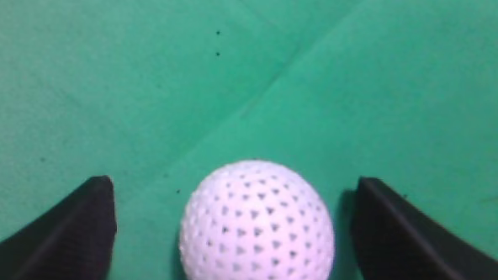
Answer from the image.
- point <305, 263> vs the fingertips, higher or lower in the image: lower
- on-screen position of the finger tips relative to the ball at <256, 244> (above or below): above
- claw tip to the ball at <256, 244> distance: 1.1 inches
